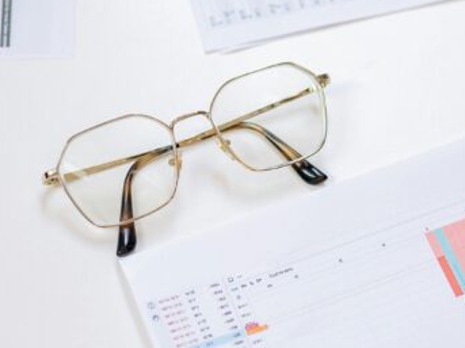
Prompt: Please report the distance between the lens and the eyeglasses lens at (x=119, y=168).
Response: 75.8 cm.

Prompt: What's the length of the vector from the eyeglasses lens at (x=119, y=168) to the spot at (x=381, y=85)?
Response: 13.5 cm.

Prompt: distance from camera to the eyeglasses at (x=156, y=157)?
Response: 76.1 cm.

